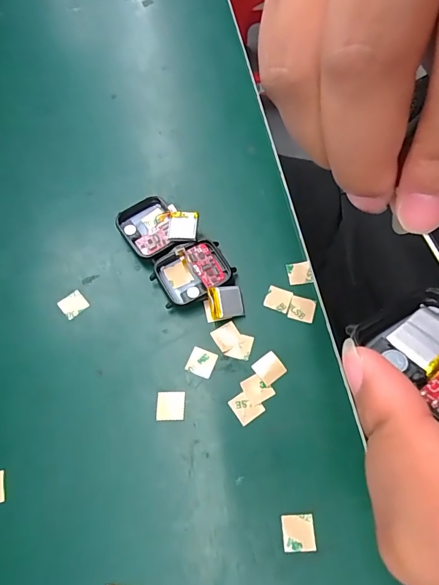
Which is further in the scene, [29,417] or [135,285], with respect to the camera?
[135,285]

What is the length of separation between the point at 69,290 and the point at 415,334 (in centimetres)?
21.7

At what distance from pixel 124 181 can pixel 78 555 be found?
23.1 cm

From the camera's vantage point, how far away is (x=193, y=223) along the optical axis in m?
0.268

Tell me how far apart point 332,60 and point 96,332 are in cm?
20.6

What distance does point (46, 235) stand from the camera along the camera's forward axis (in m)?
0.292

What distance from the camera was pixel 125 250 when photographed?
0.916 ft

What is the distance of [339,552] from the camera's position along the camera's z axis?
202 mm

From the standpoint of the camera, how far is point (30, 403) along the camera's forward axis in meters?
0.237

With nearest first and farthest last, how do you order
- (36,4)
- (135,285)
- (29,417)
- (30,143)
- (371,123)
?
(371,123)
(29,417)
(135,285)
(30,143)
(36,4)

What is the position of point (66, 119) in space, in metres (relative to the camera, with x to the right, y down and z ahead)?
(-0.126, -0.143, 0.335)

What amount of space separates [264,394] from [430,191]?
15.4 centimetres

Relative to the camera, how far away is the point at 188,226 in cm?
26.8

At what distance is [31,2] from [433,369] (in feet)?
1.652

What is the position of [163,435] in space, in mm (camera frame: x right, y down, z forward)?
(-31, 78, 228)

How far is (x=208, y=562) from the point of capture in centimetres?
20.2

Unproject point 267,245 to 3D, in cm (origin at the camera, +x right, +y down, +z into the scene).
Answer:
(3.2, -3.2, 27.4)

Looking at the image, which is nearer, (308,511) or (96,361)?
(308,511)

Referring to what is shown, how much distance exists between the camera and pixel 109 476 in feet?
0.729

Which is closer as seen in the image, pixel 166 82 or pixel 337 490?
pixel 337 490

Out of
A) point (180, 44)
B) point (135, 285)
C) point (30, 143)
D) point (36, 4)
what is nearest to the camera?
point (135, 285)

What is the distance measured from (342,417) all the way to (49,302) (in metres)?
0.191

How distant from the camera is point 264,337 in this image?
0.249 meters
